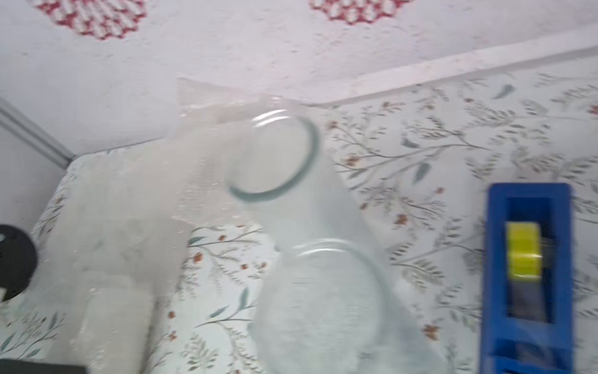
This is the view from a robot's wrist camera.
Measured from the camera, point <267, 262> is 421 mm away.
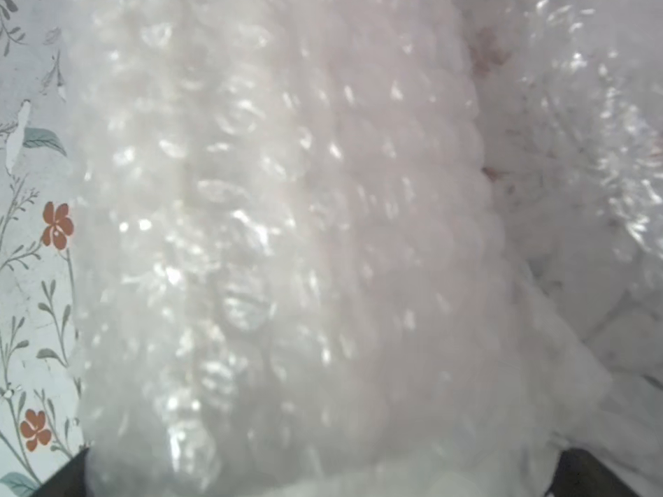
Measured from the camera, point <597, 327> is 129 mm away.
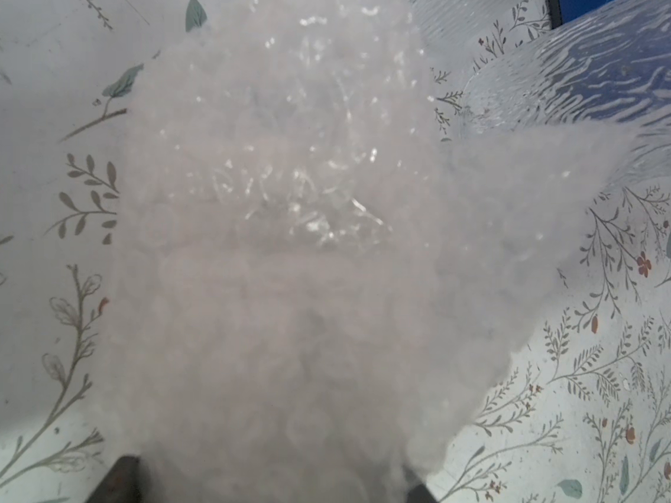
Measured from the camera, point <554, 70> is 217 mm away.
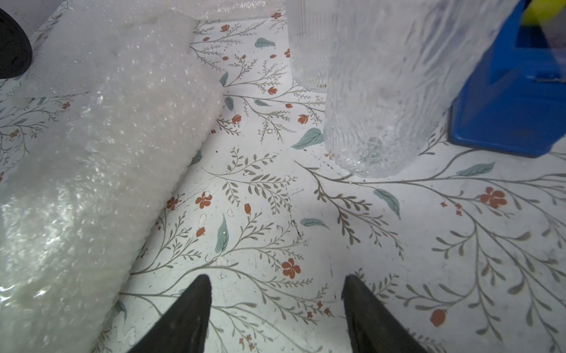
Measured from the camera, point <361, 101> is 114 mm away.
